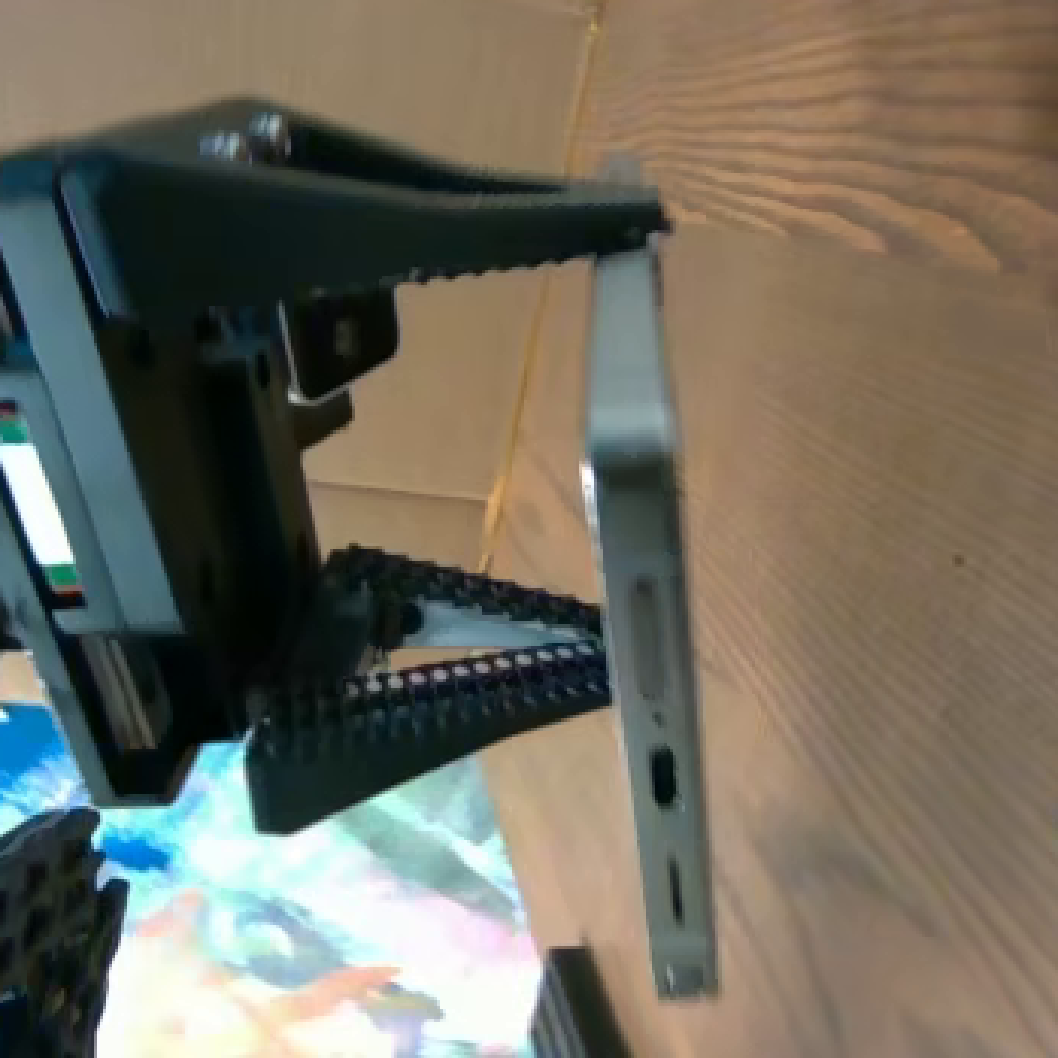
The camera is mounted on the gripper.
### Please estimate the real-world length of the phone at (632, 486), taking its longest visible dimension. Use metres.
0.095 m

